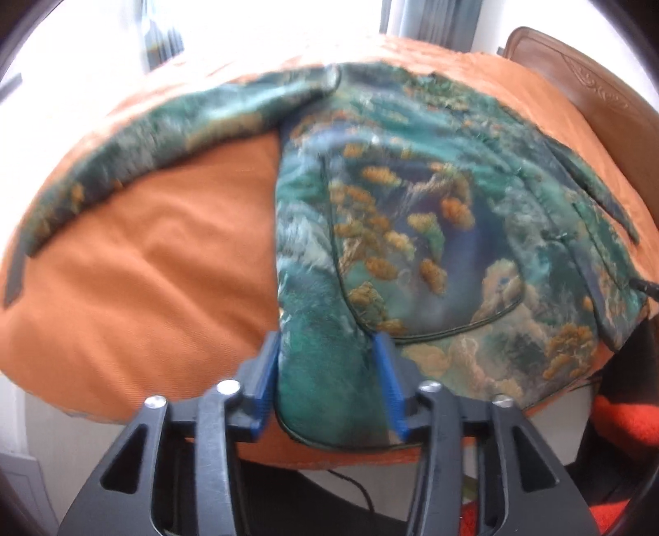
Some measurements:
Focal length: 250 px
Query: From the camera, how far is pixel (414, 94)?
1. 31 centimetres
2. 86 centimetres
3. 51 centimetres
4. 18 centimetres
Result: 1
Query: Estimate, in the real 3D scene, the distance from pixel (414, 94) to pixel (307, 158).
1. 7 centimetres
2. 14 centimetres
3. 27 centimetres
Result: 3
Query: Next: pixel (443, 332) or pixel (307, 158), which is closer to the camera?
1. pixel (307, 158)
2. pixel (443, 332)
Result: 2
